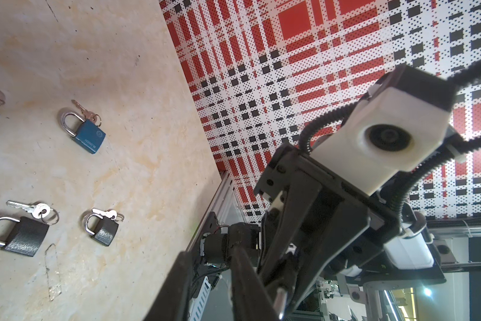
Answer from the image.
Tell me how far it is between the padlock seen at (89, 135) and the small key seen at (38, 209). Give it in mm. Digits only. 106
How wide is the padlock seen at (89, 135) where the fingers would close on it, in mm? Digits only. 34
